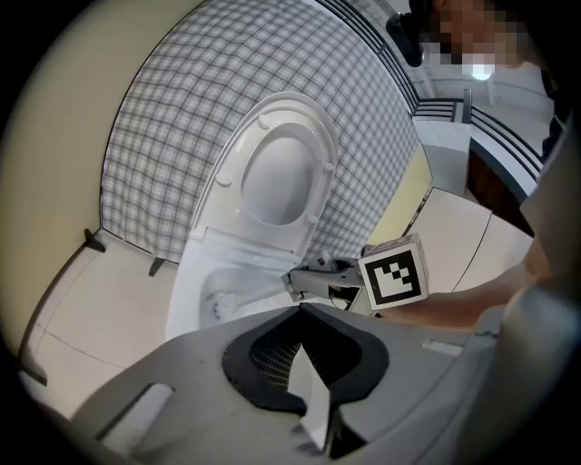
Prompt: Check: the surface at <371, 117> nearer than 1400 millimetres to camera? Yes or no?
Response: yes

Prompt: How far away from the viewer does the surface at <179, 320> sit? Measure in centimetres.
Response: 15.3 centimetres

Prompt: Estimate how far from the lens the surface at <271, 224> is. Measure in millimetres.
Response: 422 millimetres

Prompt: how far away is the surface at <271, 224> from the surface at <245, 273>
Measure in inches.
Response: 6.6 inches

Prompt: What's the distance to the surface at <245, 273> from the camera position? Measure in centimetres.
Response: 37.1 centimetres

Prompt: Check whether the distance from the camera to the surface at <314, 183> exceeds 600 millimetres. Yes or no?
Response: no

